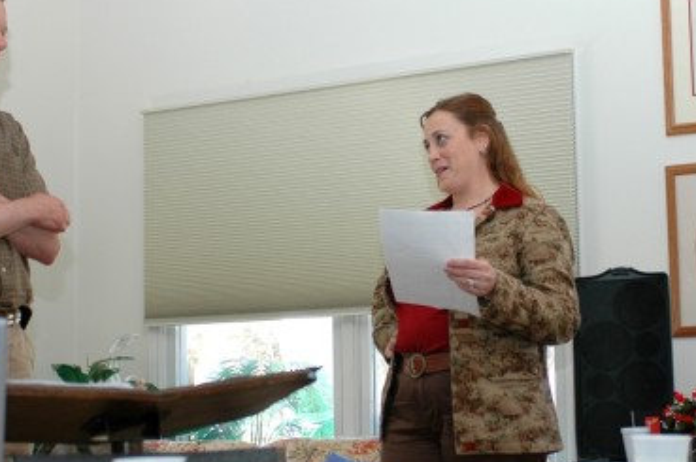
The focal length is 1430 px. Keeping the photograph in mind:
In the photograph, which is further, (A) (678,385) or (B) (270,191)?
(B) (270,191)

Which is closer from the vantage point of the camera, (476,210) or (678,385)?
(476,210)

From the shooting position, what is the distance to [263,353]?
584 cm

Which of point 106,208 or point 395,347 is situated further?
point 106,208

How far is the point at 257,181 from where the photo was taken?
5784mm

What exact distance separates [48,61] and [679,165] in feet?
9.10

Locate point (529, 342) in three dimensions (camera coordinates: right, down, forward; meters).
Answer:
(0.40, 0.25, 3.15)

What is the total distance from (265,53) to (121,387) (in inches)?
149

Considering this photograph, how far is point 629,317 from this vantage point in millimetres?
4318

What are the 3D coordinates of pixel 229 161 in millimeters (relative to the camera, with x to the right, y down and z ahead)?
(-485, -285, 5867)

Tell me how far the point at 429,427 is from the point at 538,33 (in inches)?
98.4

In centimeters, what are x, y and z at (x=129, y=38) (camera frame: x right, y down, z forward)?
(-94, -83, 620)

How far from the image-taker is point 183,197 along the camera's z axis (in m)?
5.94

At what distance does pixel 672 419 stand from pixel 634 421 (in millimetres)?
389

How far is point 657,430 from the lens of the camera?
3808mm

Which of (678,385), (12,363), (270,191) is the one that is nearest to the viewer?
(12,363)

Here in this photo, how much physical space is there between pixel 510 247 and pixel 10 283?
110 cm

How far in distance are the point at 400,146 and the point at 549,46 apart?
693mm

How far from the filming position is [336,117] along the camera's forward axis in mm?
5625

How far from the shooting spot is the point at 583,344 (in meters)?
4.37

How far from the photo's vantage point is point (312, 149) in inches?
223

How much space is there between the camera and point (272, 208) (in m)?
5.75

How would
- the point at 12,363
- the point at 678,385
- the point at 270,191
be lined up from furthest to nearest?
the point at 270,191, the point at 678,385, the point at 12,363
